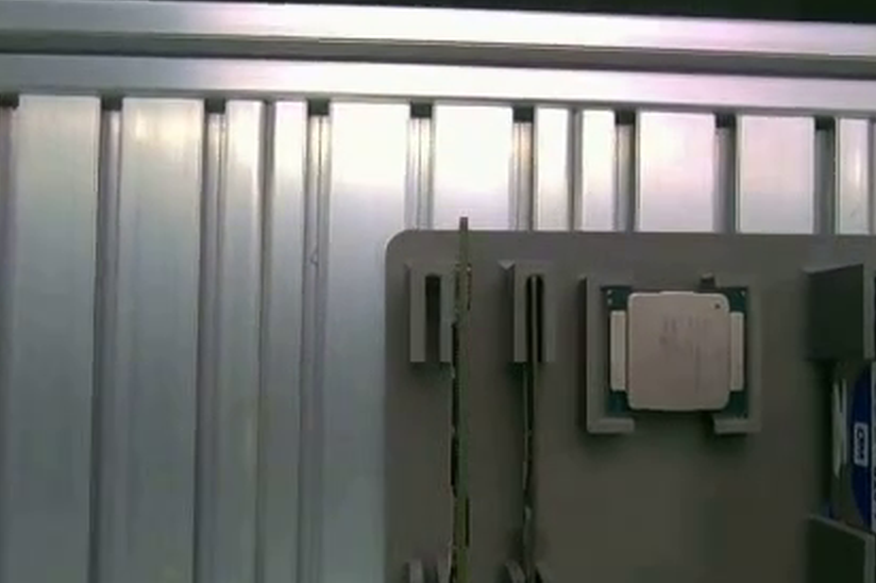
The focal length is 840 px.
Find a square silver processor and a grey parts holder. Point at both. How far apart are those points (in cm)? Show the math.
Square silver processor: pixel (679, 328), depth ~ 30.4 cm
Grey parts holder: pixel (672, 513), depth ~ 31.6 cm
Difference in the image plane ~ 7.0 cm
Depth difference = 31.6 - 30.4 = 1.2 cm
Straight-line distance = sqrt(difference in the image plane**2 + depth difference**2) = sqrt(7.0**2 + 1.2**2) = 7.1 cm
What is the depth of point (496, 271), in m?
0.32
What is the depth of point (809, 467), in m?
0.32
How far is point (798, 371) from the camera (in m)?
0.32
